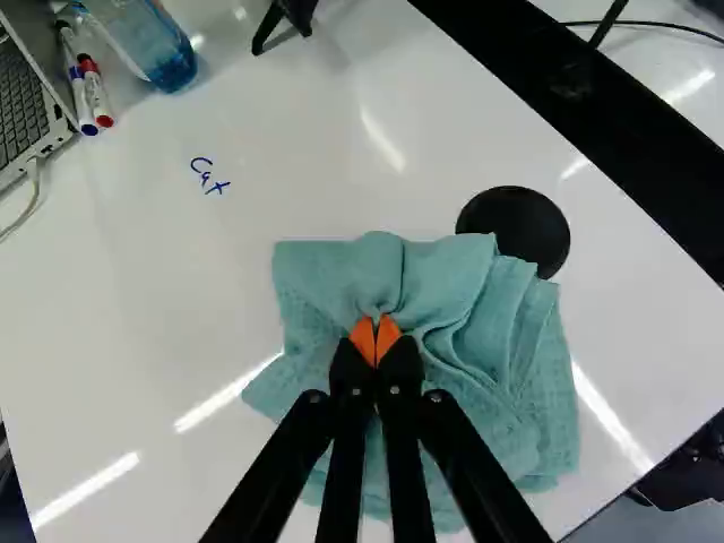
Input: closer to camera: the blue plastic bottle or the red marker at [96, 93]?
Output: the blue plastic bottle
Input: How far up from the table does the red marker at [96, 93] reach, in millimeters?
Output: approximately 18 millimeters
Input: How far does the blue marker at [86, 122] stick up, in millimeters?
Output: approximately 17 millimeters
